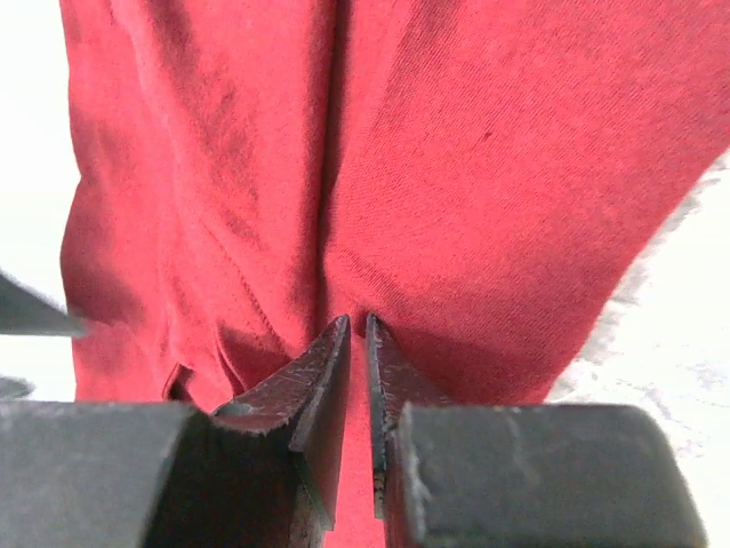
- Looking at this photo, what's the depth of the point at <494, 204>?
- 115 mm
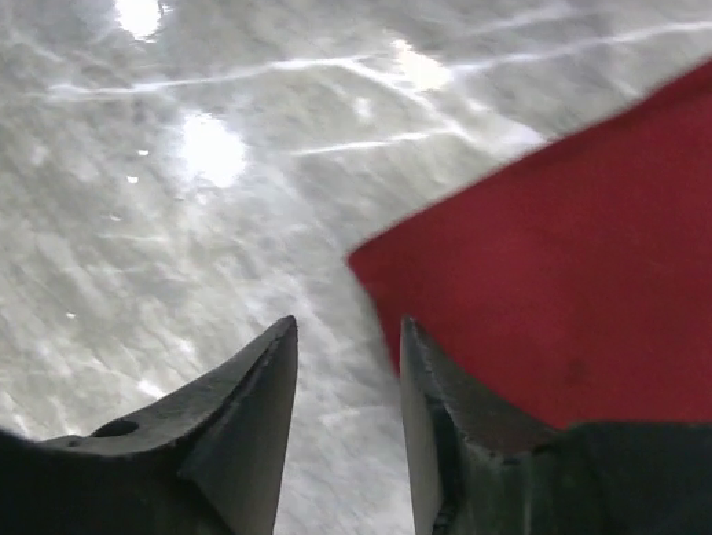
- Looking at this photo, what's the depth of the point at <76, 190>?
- 200 mm
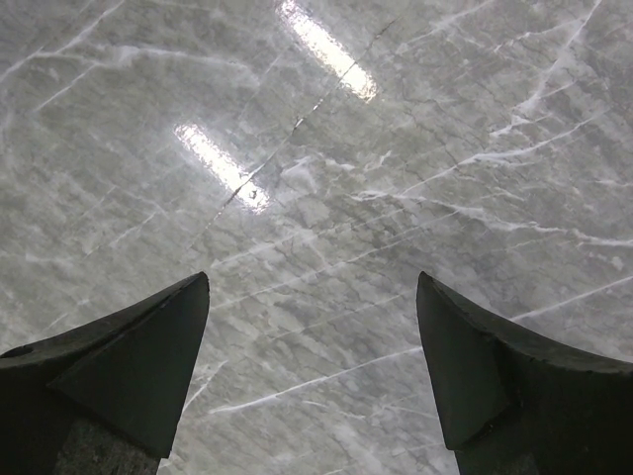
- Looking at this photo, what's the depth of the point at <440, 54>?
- 224 mm
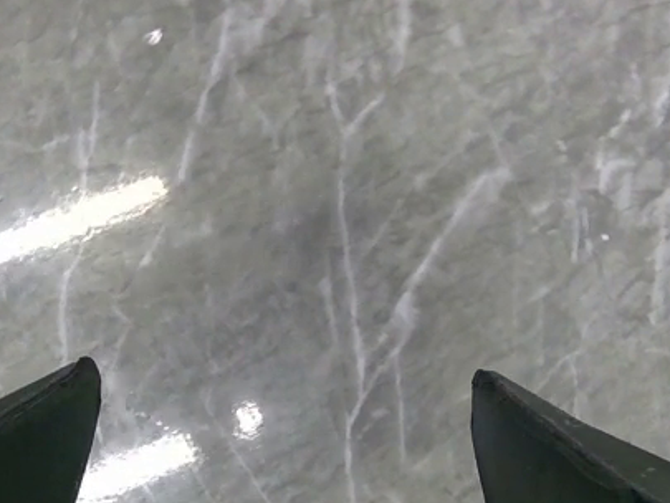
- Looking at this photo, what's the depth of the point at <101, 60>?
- 300 mm
